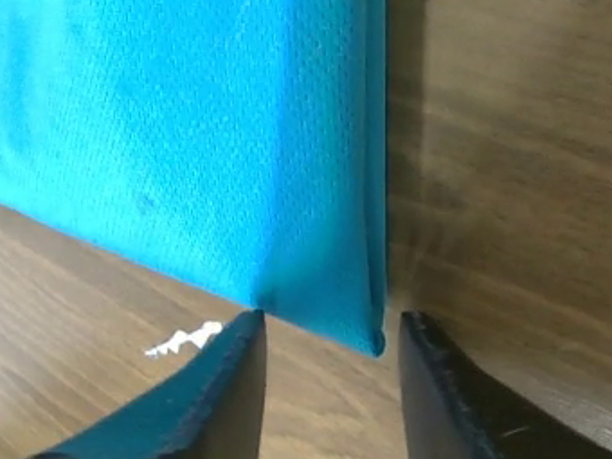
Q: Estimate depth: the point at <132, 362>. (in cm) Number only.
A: 27
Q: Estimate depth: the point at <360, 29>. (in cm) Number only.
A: 13
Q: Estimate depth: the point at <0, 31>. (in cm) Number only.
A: 20
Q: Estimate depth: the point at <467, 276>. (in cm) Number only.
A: 14
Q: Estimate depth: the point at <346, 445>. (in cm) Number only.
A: 20
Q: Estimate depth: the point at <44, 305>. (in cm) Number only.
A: 30
